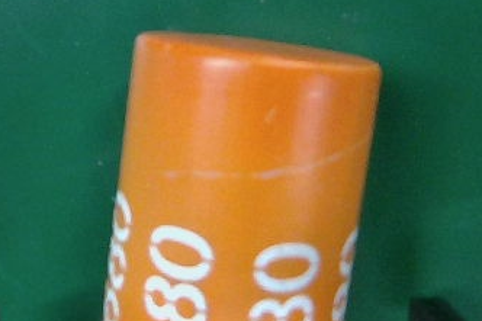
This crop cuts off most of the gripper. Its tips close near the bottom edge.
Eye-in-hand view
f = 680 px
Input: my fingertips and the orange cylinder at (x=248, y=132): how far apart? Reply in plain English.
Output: Straight-line range from the fingertips to the orange cylinder at (x=248, y=132): 6.7 centimeters.
